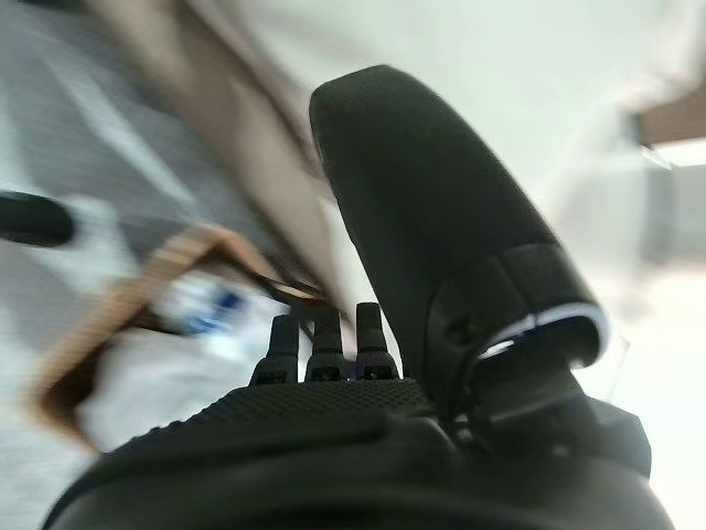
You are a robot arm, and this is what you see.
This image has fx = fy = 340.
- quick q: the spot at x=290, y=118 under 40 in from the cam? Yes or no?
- Yes
